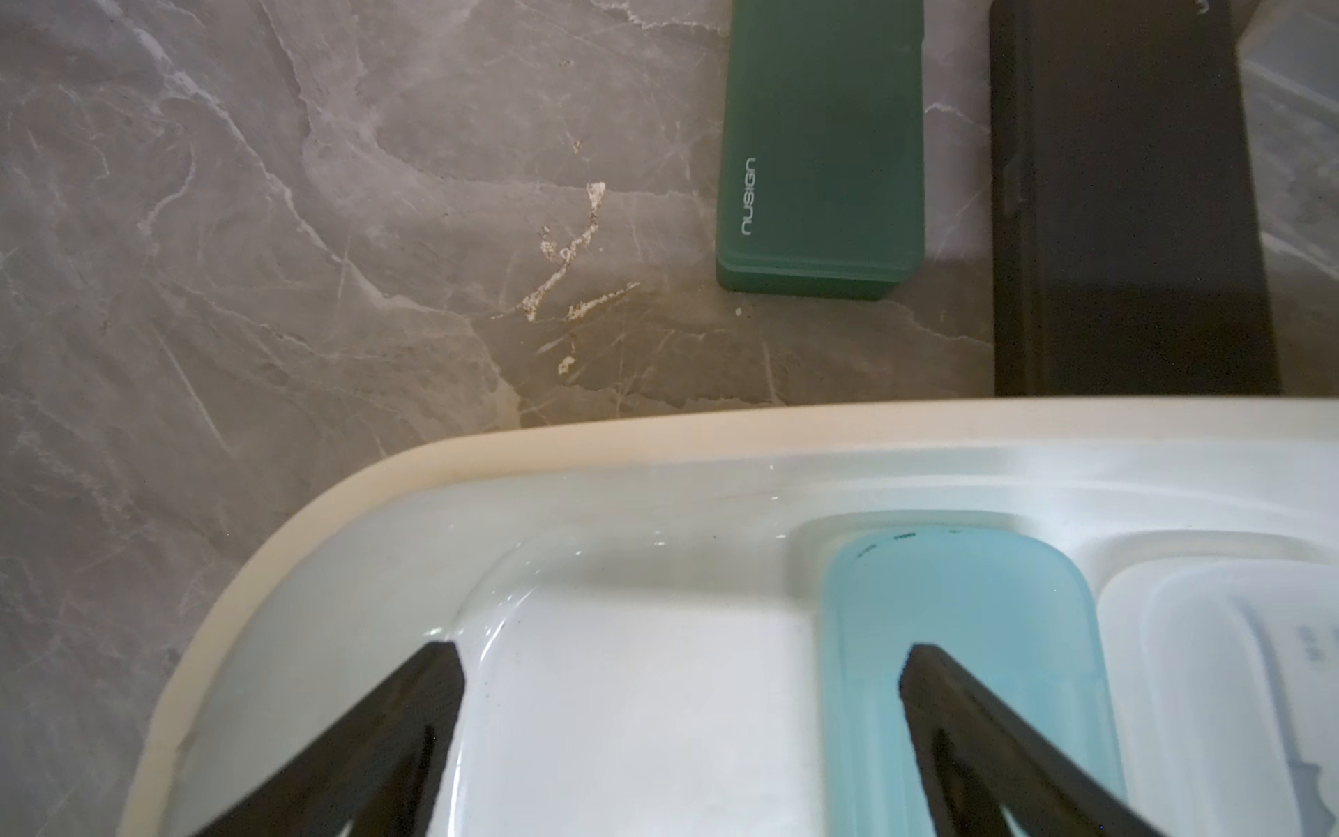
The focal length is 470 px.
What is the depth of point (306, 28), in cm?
21.3
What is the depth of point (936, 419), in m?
0.086
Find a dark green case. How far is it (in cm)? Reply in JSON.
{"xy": [820, 204], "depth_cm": 15.9}
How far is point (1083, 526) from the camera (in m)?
0.144
